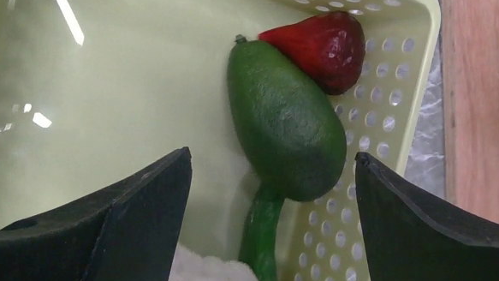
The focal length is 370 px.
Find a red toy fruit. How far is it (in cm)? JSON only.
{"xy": [319, 42], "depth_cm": 21.1}
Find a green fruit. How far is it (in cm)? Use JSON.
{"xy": [289, 129], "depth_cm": 19.5}
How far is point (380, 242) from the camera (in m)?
0.108
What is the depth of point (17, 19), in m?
0.182
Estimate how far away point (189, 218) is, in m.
0.235
